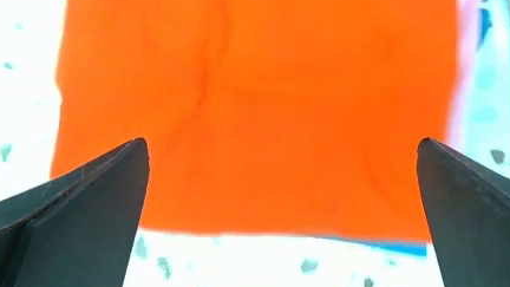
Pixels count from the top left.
For alignment with the orange-red shirt at [253, 51], the direction of travel is left.
The remaining forward travel before the fingers are even with the orange-red shirt at [253, 51] is four inches.
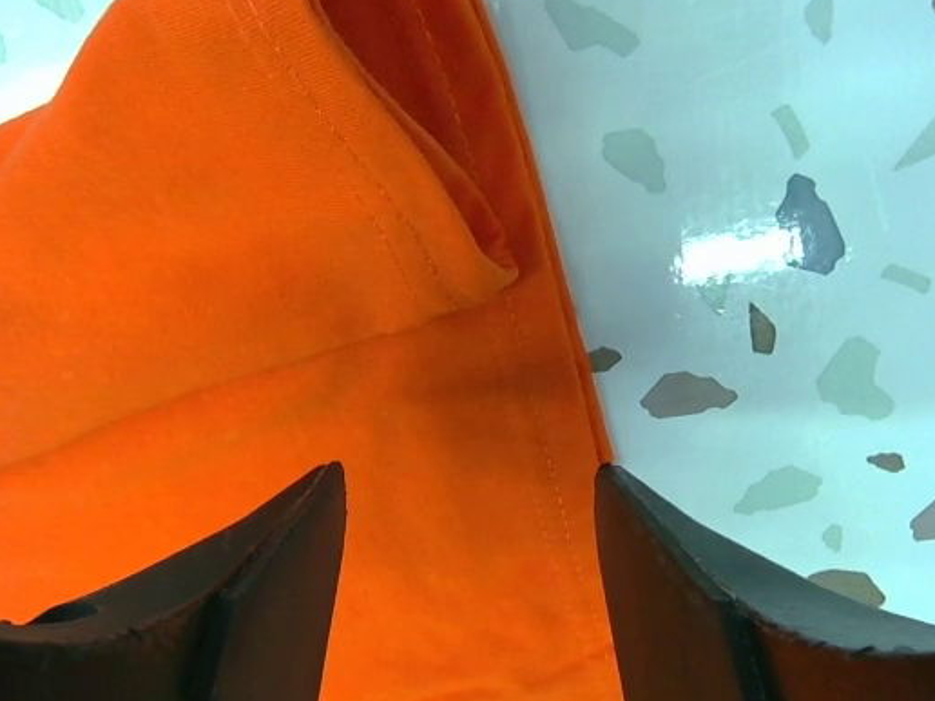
For alignment with the stitched hem at [403, 238], the direction of travel is left.
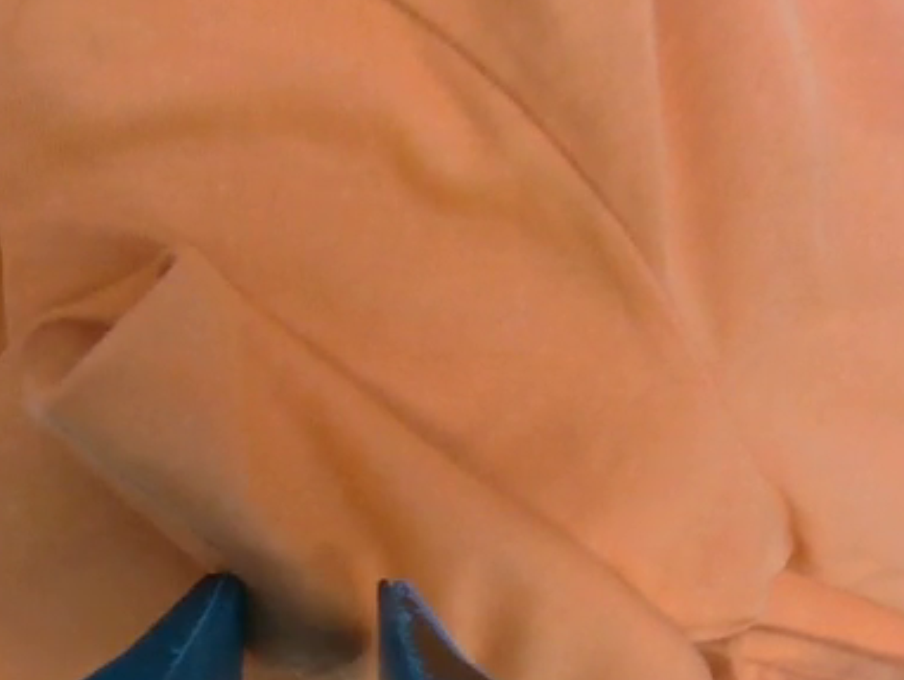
For alignment with the orange-red t-shirt at [370, 223], the direction of travel is right.
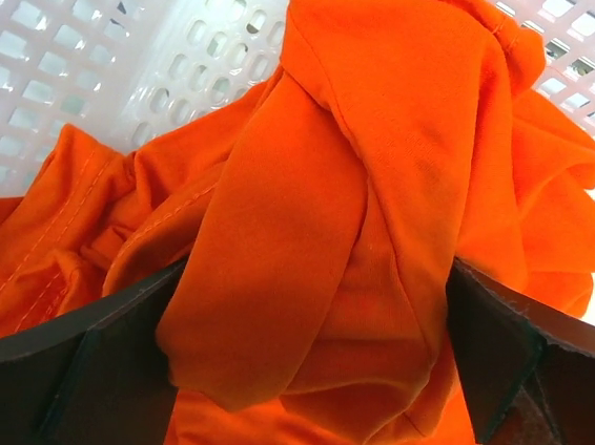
For alignment with the orange-red shirt at [399, 141], the direction of travel is right.
